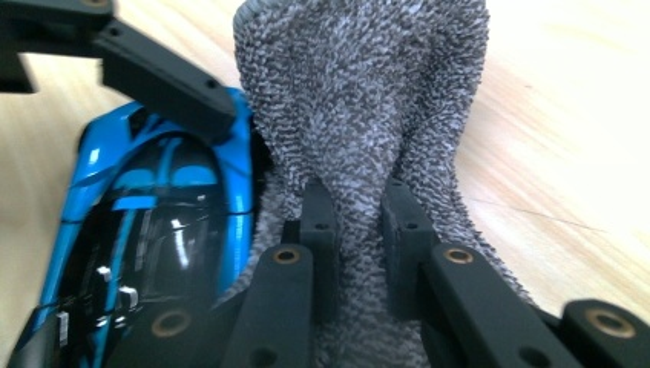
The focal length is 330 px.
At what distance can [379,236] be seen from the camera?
7.5 cm

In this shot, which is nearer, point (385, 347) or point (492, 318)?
point (492, 318)

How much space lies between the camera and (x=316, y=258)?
63 mm

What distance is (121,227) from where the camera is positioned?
0.292ft

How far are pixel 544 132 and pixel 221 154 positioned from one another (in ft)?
0.405

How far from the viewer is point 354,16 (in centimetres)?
8.2

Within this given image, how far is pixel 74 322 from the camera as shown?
0.082 m

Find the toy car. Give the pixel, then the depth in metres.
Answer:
[144,223], 0.090 metres

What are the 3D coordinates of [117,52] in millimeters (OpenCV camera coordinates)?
(-56, -36, 89)

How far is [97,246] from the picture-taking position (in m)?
0.089

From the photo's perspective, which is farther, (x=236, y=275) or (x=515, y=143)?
(x=515, y=143)

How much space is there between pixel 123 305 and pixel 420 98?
3.82 inches

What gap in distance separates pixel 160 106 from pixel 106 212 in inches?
1.38

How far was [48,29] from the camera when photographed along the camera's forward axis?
8.8 cm

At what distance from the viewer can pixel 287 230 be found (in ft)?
0.261

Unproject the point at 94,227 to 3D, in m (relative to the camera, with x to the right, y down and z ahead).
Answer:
(-0.065, 0.012, 0.094)

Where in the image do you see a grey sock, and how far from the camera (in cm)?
[368, 98], 8.2 cm

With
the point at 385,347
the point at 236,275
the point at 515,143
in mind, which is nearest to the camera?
the point at 385,347

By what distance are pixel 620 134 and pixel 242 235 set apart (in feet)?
0.477
